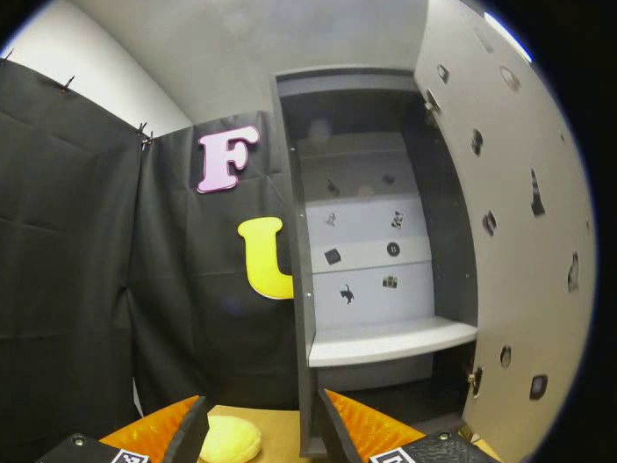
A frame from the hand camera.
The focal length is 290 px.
- deeper of the spot at (x=123, y=295) and the spot at (x=339, y=159): the spot at (x=123, y=295)
- the spot at (x=233, y=171) vs the spot at (x=238, y=258) depth delta: 17.5 cm
- depth reading for the spot at (x=221, y=336): 92.8 cm
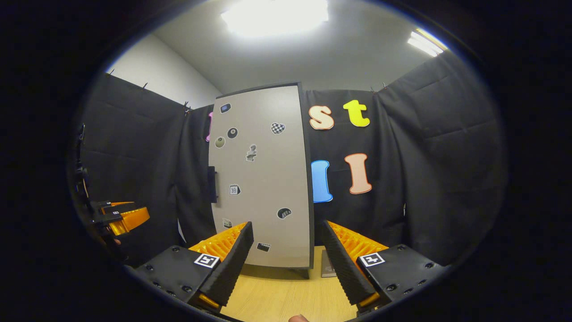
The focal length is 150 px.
- deeper of the spot at (x=332, y=148) and the spot at (x=258, y=91): the spot at (x=332, y=148)
- the spot at (x=201, y=132) vs the spot at (x=229, y=237) depth delta: 99.6 cm
- depth reading for the spot at (x=308, y=106): 105.3 cm
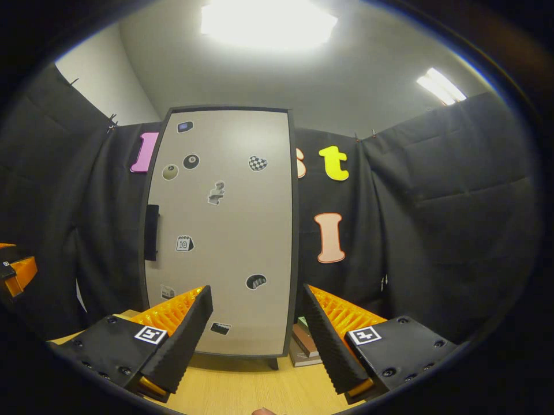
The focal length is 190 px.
- deeper of the spot at (x=344, y=285) and the spot at (x=157, y=150): the spot at (x=344, y=285)
- the spot at (x=380, y=290) vs the spot at (x=243, y=277) depth delta: 44.9 cm
- depth reading for the spot at (x=263, y=176): 42.9 cm
